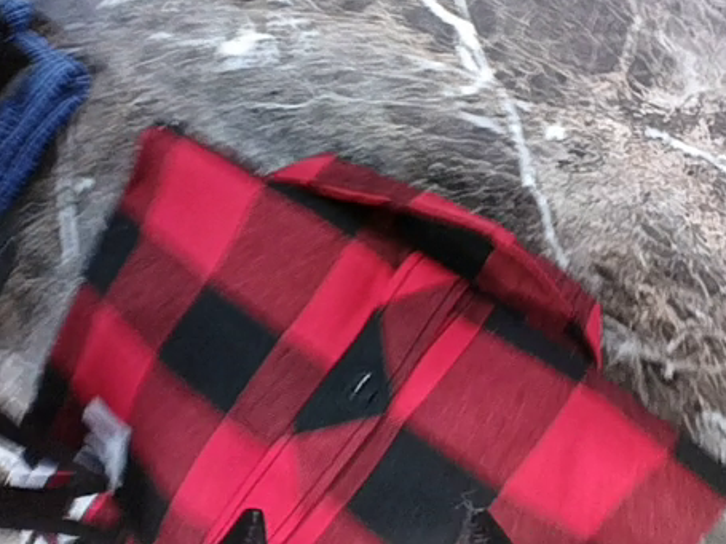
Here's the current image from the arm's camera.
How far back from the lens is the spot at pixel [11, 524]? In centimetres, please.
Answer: ~14cm.
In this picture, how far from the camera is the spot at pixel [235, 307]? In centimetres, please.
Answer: ~20cm.
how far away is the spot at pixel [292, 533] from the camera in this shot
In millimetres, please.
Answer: ~170mm.
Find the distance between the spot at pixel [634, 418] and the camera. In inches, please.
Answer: ~6in.
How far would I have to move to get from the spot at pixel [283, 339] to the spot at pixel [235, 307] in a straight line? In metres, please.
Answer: ~0.02m.
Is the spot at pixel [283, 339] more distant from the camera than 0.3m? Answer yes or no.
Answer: No.
